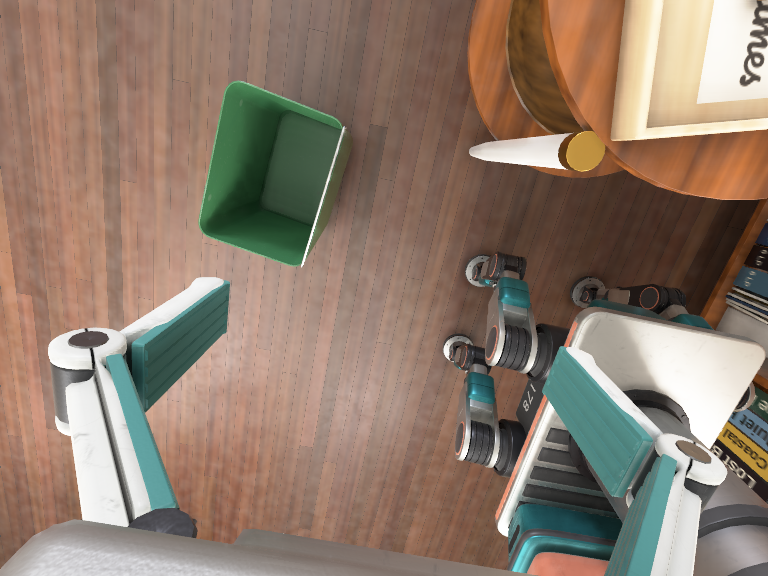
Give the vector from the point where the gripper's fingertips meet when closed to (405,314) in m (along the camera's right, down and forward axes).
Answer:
(0.063, 0.060, 1.023)

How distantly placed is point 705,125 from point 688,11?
0.113m

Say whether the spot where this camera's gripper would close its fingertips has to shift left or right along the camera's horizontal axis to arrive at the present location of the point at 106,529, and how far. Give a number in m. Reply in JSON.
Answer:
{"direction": "left", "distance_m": 0.036}

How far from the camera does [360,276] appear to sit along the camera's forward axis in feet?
3.794

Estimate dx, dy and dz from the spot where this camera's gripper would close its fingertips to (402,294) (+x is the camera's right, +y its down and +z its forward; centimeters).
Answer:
(5.2, -0.2, 100.2)

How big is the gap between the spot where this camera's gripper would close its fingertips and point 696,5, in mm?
466

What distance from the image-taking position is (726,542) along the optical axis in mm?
420

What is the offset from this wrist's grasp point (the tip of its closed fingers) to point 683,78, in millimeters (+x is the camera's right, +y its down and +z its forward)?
(302, -236, 224)

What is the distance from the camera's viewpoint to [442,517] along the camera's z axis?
1472 millimetres

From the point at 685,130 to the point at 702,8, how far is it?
120 mm

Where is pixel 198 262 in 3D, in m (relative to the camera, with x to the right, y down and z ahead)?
(-0.554, -0.076, 1.153)

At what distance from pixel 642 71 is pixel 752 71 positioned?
135mm

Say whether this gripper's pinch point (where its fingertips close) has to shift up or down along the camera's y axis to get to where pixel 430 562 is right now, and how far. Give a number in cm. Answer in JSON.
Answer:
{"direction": "down", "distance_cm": 1.7}

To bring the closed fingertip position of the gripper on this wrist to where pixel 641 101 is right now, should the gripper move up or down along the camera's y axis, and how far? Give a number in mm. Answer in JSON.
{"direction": "up", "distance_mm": 200}

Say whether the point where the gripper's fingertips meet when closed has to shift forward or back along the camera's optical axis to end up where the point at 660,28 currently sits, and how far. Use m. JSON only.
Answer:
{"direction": "forward", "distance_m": 0.210}

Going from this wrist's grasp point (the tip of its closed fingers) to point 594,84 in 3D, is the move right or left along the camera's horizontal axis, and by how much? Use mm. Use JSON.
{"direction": "right", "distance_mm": 218}

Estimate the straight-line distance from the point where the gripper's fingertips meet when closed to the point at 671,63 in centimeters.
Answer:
43.9

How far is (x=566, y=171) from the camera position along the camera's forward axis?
81.6 centimetres

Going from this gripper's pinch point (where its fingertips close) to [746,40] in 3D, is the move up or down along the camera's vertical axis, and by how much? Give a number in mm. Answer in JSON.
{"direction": "up", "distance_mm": 267}

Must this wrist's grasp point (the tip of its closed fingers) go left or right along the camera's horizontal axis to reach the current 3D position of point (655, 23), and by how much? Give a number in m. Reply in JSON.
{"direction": "right", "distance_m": 0.239}
